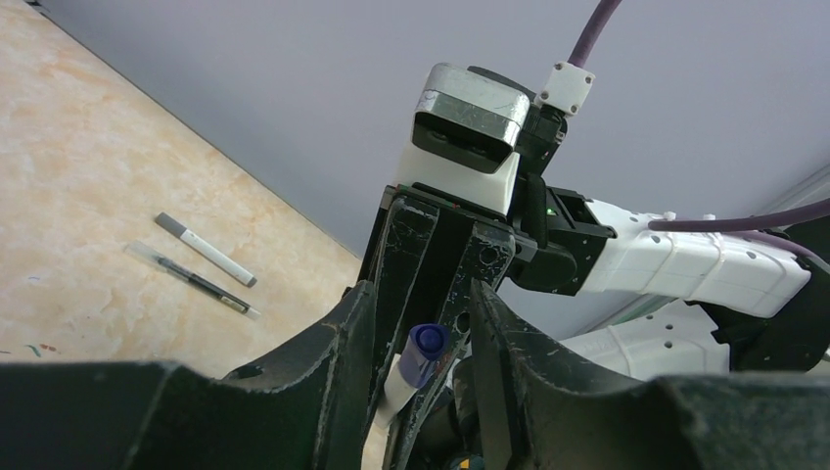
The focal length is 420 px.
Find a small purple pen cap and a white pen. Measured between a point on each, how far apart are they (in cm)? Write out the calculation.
Small purple pen cap: pixel (428, 340), depth ≈ 13.3 cm
White pen: pixel (165, 220), depth ≈ 44.7 cm
Difference in the image plane ≈ 27.9 cm
Depth difference = 44.7 - 13.3 = 31.4 cm
Distance = √(difference in the image plane² + depth difference²) = √(27.9² + 31.4²) = 42.0 cm
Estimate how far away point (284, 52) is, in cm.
60.8
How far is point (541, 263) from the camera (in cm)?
28.3
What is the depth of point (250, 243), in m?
0.52
